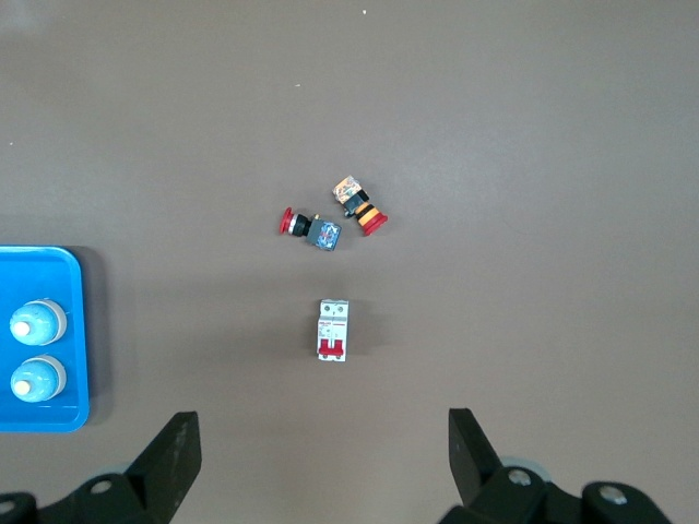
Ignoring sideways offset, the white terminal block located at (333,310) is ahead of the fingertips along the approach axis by three hundred eighty-two millimetres.
